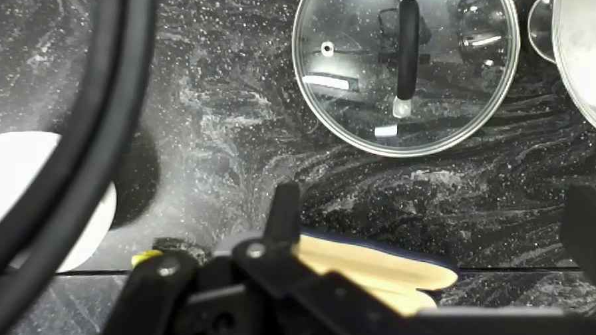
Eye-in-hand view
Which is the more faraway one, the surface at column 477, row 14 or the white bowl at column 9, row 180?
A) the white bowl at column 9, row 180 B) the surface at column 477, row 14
A)
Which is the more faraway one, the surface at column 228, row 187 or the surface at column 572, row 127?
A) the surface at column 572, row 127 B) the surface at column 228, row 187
B)
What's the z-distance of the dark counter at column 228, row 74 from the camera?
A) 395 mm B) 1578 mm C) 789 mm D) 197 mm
A)
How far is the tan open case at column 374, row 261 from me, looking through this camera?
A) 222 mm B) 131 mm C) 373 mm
C)
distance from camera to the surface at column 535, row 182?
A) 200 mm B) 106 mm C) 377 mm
C)
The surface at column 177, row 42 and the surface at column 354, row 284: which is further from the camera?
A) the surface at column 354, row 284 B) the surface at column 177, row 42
B)
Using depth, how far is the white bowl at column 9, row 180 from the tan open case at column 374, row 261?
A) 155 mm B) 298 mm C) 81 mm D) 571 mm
B)
